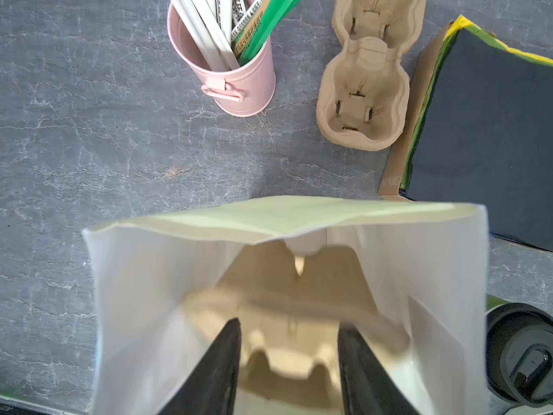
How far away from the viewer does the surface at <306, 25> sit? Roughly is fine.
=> 0.32 metres
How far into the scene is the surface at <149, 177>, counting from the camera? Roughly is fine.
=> 0.34 metres
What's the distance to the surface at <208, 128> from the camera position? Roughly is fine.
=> 0.33 metres
